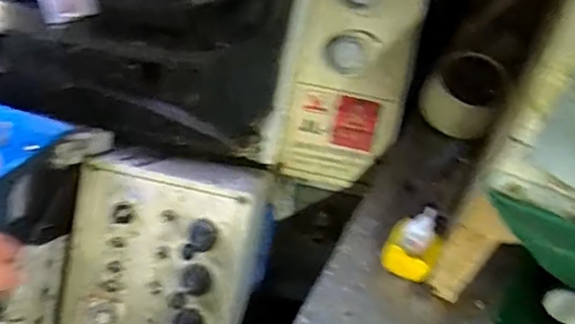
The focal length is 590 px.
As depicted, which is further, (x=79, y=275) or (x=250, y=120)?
(x=250, y=120)

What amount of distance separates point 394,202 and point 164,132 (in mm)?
378

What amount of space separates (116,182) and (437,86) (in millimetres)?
497

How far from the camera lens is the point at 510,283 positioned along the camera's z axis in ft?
2.770

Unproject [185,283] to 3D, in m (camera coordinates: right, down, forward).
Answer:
(-0.133, 0.157, 0.768)

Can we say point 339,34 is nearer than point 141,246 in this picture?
No

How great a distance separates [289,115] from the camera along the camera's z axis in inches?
37.69

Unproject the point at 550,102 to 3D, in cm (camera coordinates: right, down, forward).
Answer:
(24.1, -5.5, 54.3)

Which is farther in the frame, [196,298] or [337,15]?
[337,15]

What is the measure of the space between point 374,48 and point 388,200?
0.238 meters

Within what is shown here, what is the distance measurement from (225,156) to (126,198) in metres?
0.218

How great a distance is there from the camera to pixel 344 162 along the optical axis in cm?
95.9

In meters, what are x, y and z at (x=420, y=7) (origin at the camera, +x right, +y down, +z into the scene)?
(0.204, -0.236, 0.906)

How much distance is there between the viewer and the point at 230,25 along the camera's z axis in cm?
79.3

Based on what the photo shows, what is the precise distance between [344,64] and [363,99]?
6.3 cm

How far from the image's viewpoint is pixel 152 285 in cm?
76.7

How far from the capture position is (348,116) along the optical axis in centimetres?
94.7

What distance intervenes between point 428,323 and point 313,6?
19.47 inches

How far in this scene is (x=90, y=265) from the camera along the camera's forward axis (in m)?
0.781

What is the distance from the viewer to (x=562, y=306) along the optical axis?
2.609 ft

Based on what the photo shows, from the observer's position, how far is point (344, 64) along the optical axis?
92.4 cm
